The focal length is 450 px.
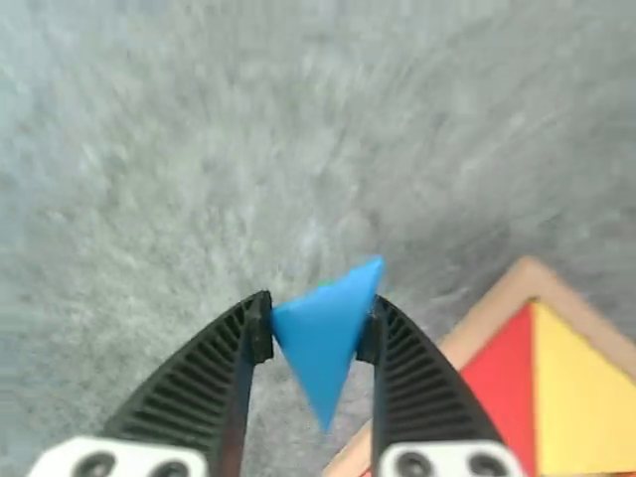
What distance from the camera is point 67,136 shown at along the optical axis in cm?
18.3

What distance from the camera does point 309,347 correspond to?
0.116 meters

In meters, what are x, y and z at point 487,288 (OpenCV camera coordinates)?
(0.062, 0.019, 0.175)

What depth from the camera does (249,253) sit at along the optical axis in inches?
7.16

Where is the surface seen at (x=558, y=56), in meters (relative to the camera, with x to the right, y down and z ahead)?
(0.084, -0.066, 0.163)

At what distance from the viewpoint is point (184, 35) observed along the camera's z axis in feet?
0.566

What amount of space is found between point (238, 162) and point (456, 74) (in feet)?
0.293

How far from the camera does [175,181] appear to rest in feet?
0.592

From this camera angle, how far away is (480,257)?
0.572 ft

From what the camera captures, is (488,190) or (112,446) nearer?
(112,446)

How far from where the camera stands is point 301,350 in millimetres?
117

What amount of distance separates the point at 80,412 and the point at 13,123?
127 millimetres

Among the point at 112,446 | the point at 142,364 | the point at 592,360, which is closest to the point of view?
the point at 112,446

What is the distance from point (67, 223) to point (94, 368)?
0.064 m

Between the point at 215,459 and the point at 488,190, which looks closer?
the point at 215,459

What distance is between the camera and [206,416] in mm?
84

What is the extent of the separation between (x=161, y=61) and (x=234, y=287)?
93 millimetres
